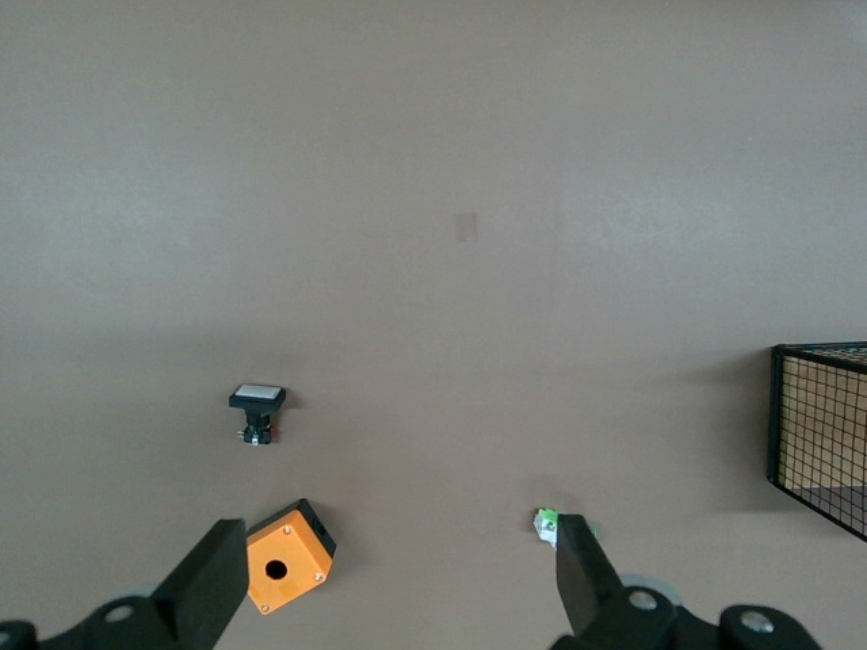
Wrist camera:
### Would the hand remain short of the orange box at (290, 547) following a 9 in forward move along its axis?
yes

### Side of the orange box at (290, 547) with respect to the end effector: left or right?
left

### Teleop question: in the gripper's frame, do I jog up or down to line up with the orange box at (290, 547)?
down

